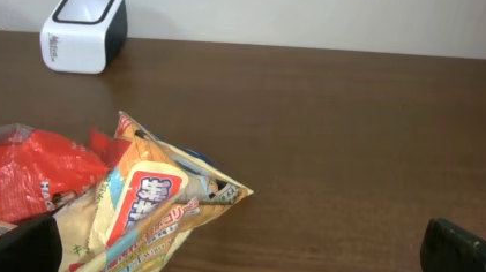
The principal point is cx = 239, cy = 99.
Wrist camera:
<question>Provide the 3D position vector of the packet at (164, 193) in the camera's frame, axes x right, y down, z forward, in centimetres.</question>
<answer>-5.0, 6.2, 24.9</answer>
